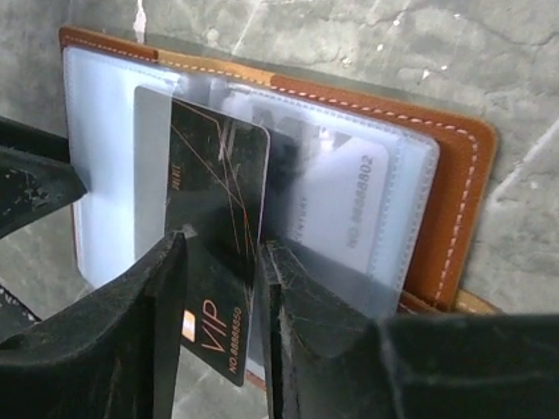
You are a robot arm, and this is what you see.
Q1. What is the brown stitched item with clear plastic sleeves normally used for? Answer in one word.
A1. Storage

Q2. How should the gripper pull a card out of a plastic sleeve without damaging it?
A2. Grip it lightly by its edges and slide it out slowly without bending it.

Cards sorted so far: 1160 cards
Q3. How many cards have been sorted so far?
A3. 1160 cards

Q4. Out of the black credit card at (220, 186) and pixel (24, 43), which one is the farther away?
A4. Pixel (24, 43).

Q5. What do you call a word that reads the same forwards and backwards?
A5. A palindrome

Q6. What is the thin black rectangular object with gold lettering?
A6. A VIP card

